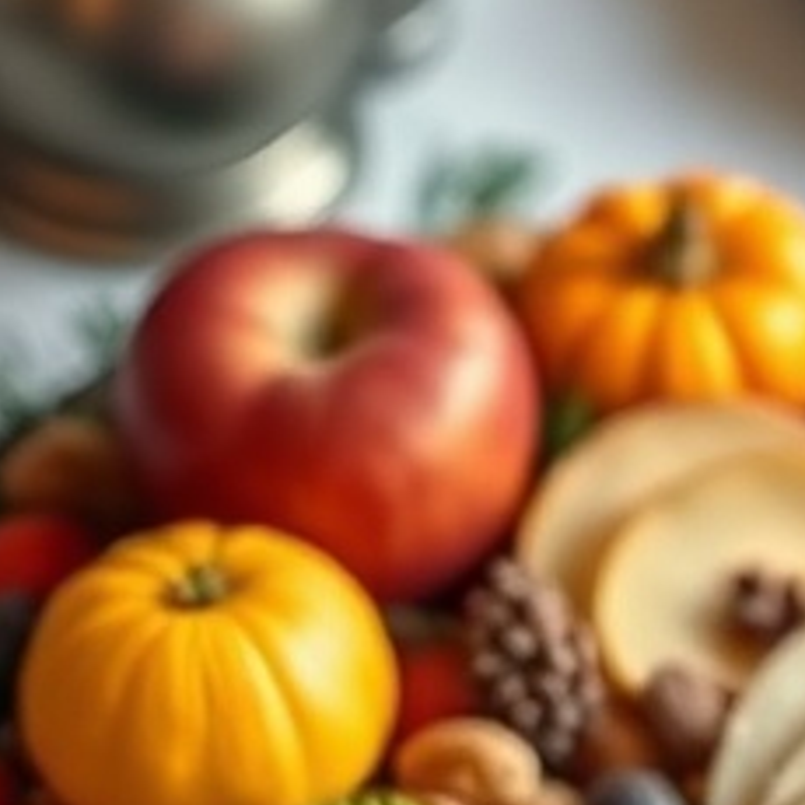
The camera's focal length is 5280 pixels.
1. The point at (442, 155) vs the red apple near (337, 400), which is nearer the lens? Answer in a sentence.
Of the point at (442, 155) and the red apple near (337, 400), nearest the camera position is the red apple near (337, 400).
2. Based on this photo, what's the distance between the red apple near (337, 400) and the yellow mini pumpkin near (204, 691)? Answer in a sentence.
In the real scene, the red apple near (337, 400) and the yellow mini pumpkin near (204, 691) are separated by 6.4 cm, point to point.
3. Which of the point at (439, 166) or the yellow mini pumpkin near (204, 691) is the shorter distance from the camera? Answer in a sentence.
Between the point at (439, 166) and the yellow mini pumpkin near (204, 691), the one more in the foreground is the yellow mini pumpkin near (204, 691).
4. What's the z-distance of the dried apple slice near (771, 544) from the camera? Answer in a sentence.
Looking through the camera, the dried apple slice near (771, 544) is about 81.0 cm away.
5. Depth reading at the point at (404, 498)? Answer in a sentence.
In camera coordinates, the point at (404, 498) has a depth of 80.6 cm.
